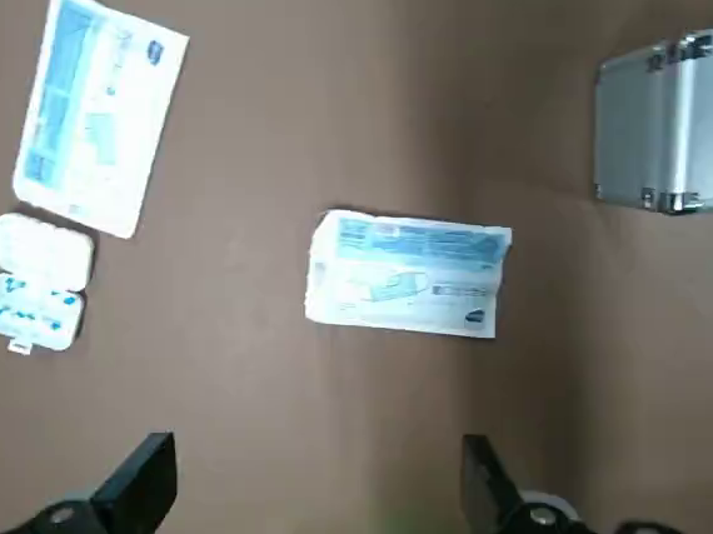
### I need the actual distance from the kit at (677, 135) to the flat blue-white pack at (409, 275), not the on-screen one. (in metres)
0.303 m

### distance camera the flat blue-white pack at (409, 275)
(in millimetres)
602 mm

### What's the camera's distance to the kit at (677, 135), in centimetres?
44.3 cm

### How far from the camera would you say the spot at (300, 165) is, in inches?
23.0 in

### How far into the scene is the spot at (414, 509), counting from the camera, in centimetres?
69.5 cm

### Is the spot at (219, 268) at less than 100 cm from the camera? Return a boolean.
True

